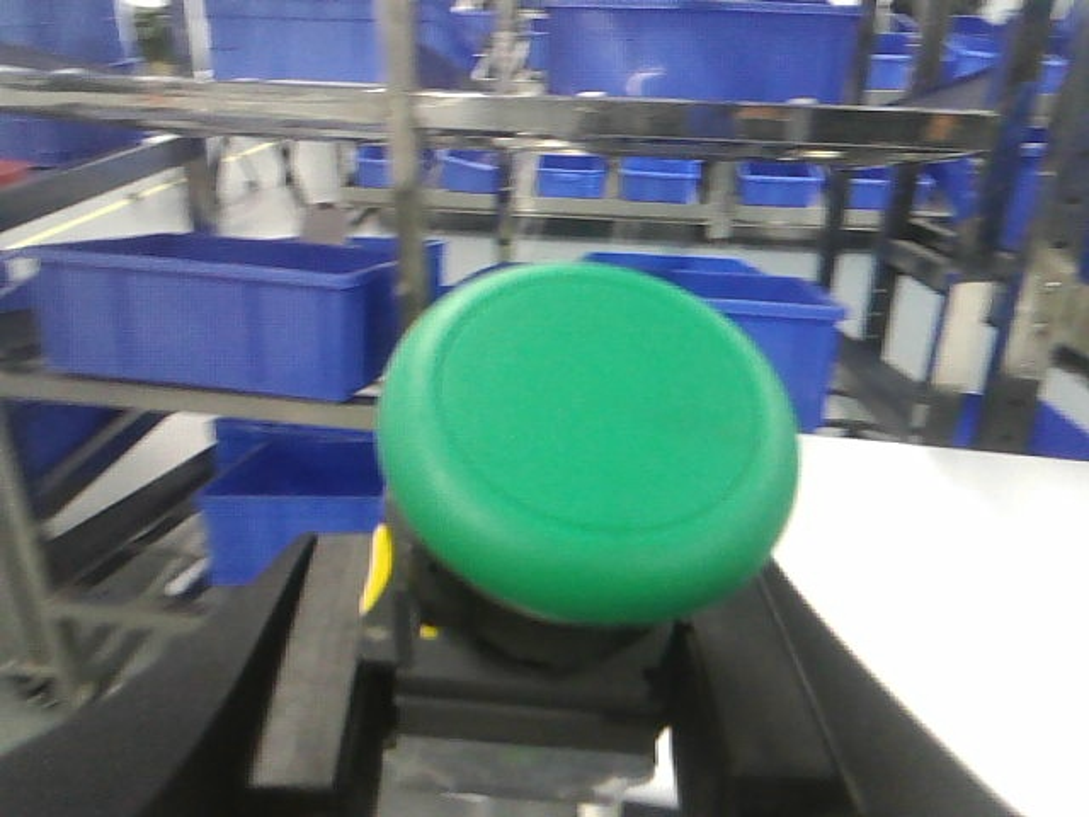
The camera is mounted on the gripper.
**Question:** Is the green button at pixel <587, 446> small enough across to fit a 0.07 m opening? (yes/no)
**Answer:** Yes.

